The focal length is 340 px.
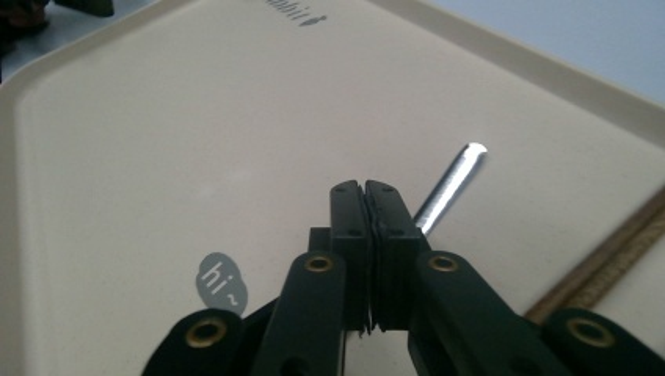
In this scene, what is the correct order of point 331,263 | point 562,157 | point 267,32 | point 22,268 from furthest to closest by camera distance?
1. point 267,32
2. point 22,268
3. point 562,157
4. point 331,263

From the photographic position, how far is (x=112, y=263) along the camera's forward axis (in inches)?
6.10

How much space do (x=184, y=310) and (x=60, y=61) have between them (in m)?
0.257

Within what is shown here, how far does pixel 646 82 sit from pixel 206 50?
0.854 ft

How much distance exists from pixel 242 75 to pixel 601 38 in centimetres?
20.6

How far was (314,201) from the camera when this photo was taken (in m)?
0.153

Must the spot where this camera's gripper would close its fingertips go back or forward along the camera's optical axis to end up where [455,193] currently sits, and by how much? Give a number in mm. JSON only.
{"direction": "forward", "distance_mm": 30}

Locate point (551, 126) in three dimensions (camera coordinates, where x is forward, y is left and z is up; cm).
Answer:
(15.2, -9.9, 2.8)

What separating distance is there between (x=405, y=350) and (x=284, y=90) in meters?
0.153

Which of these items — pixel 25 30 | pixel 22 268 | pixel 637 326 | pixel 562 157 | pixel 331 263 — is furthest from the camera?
pixel 25 30

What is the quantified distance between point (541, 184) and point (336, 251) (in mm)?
104

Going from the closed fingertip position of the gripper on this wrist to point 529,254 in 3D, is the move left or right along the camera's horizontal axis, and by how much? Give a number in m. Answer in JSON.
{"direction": "right", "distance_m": 0.063}

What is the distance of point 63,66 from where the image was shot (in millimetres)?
272

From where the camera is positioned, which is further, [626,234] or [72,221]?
[72,221]

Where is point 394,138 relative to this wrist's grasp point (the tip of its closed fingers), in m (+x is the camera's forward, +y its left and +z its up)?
(0.053, -0.022, 0.033)

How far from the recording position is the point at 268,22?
252mm

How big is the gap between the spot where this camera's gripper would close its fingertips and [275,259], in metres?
0.048

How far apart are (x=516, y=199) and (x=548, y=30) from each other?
0.120 m

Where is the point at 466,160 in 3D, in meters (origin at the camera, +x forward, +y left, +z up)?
(0.150, -0.060, 0.013)

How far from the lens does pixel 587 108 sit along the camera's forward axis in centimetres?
15.2

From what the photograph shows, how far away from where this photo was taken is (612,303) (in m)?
0.109

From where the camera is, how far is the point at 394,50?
0.203m

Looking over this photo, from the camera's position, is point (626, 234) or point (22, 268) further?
point (22, 268)

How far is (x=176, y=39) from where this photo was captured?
26.7 cm

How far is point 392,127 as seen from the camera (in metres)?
0.169

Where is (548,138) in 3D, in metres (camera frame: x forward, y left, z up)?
(0.148, -0.095, 0.022)
